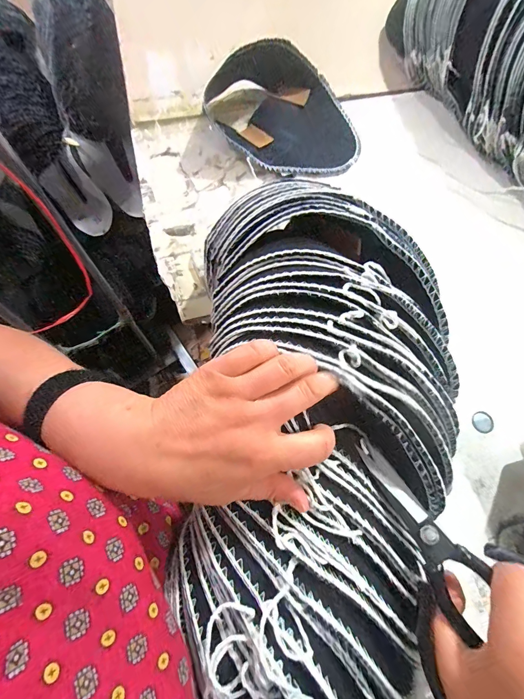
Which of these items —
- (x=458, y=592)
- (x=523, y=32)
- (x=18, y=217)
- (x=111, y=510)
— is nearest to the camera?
(x=111, y=510)

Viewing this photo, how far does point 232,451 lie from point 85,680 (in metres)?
0.128

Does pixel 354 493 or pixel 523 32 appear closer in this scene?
pixel 354 493

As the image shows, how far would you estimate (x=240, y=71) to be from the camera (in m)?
0.532

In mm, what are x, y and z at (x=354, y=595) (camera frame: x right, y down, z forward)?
(61, 164, 204)

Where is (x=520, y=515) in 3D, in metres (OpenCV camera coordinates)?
(0.273, 0.177, 0.330)

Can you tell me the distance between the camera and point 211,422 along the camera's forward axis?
0.199m

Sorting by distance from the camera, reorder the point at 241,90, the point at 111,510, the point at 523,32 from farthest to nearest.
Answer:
1. the point at 241,90
2. the point at 523,32
3. the point at 111,510

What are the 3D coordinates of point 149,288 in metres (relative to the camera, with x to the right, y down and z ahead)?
(-0.340, -0.178, 1.002)

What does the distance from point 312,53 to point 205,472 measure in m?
1.076

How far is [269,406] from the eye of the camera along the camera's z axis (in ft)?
0.682

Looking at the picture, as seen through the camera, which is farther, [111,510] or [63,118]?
[63,118]

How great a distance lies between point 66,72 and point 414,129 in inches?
30.57

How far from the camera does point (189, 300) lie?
46.7 centimetres

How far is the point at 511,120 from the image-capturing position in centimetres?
46.4

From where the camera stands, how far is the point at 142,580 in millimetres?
181

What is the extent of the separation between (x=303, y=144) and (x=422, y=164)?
0.623 feet

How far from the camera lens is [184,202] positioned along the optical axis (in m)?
0.509

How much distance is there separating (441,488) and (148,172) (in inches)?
22.10

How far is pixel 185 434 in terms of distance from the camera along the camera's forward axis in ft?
0.644

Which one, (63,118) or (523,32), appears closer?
(523,32)

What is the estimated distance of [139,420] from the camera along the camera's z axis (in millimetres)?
201

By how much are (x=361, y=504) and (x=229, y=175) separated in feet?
1.628
